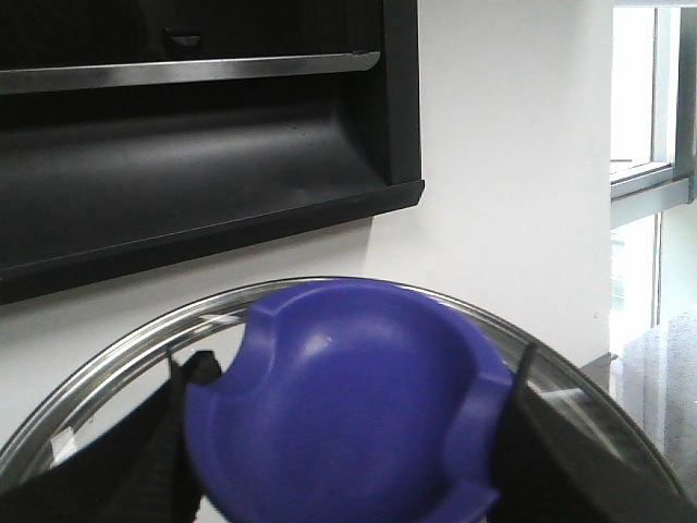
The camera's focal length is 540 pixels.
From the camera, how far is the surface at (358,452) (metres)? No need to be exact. 0.10 metres
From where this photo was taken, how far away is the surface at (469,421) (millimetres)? 100 millimetres
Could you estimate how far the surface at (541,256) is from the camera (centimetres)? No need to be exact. 68 centimetres
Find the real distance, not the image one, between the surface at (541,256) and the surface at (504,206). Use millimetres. 99 millimetres
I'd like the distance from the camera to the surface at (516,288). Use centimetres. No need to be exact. 66 centimetres
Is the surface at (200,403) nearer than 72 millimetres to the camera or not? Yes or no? no
